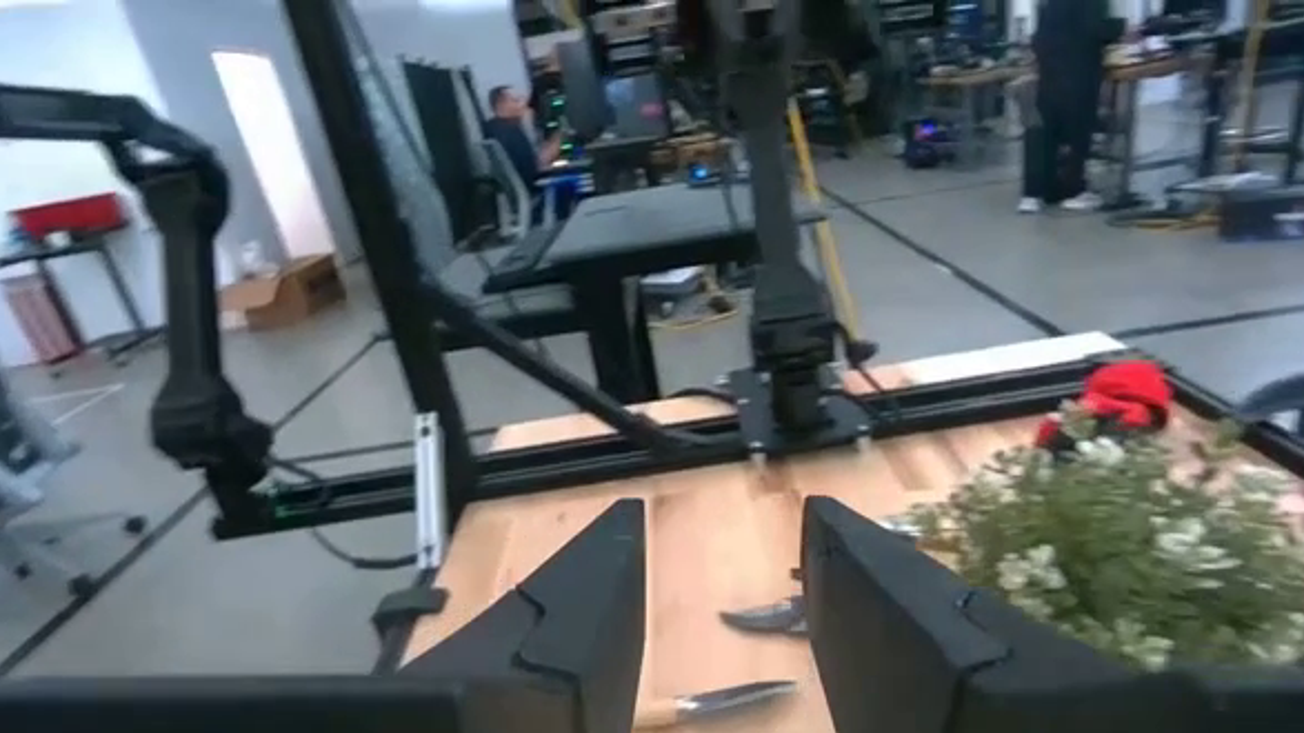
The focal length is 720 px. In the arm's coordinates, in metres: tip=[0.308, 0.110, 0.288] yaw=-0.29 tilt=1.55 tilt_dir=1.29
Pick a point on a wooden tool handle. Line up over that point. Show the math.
Wooden tool handle: at (658, 714)
Going straight down, the gripper lands: below the image
Error right in the image ≈ -0.063 m
Error up in the image ≈ 0.256 m
Image right, in the arm's axes = (cos(yaw), sin(yaw)) = (cos(-0.29), sin(-0.29)) = (0.958, -0.286)
Image up, in the arm's axes = (-sin(yaw), cos(yaw)) = (0.286, 0.958)
Move = error right × image right + error up × image up = -0.063 × (0.958, -0.286) + 0.256 × (0.286, 0.958) = (0.013, 0.263) m
Target = tip + move = (0.308, 0.110) + (0.013, 0.263) = (0.321, 0.373) m
Distance to move = √(0.013² + 0.263²) = 0.263 m
Already lined up (within 0.02 m)? 0.263 ≥ 0.02, so no
